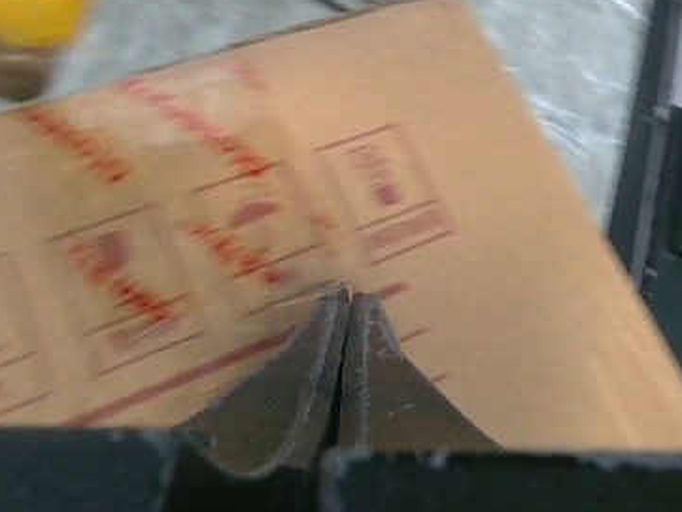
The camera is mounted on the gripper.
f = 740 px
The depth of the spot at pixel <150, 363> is 14.4 cm.
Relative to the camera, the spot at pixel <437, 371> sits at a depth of 15.5 cm.
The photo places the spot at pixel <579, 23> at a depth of 53.2 cm.
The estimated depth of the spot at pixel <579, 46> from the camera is 52.6 cm.
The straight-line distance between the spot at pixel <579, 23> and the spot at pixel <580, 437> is 45.2 cm.
